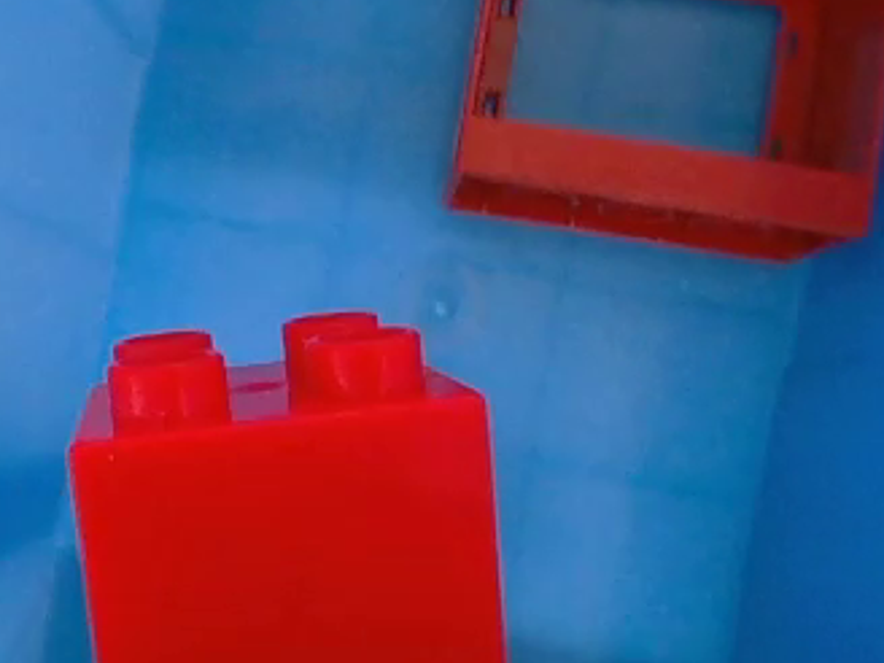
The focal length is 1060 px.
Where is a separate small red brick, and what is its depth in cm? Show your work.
Location: (289, 516)
Edge pixels: (91, 634), (498, 583)
Size in pixels = √((498 - 91)² + (634 - 583)²) = 410 px
Real size ≈ 3.1 cm
Depth = focal length · real size / size in pixels = 1060 · 3.1 / 410 = 8.0 cm
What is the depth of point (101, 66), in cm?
17.1
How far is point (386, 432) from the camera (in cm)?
8.1
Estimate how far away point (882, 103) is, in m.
0.162
